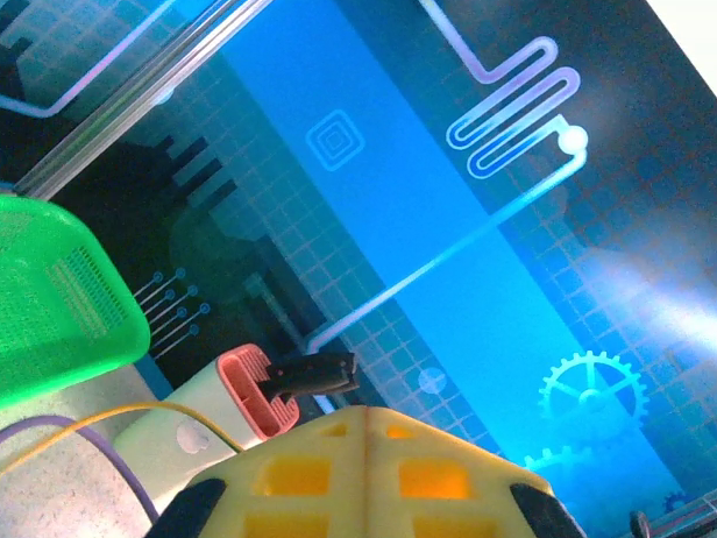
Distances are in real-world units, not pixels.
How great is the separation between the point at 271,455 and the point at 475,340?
66.3 cm

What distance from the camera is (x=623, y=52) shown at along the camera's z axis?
24.33 inches

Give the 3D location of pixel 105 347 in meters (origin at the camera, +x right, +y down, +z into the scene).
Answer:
(-0.361, 0.112, 0.643)

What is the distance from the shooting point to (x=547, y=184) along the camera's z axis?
65.6 centimetres

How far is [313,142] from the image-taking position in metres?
0.711

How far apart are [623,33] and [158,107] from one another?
2.342 feet

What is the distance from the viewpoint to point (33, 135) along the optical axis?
697 mm

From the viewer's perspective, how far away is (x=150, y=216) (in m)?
0.774

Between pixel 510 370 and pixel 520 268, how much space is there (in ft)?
0.522

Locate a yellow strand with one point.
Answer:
(115, 411)

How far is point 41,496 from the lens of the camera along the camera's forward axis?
0.498 metres

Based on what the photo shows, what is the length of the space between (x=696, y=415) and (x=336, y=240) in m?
0.594

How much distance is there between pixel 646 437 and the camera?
673 millimetres

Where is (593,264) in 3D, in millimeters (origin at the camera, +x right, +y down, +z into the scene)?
(343, -6, 658)

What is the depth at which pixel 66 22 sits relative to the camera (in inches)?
22.24

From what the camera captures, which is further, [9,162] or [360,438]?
[9,162]

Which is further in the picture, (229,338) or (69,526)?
(229,338)
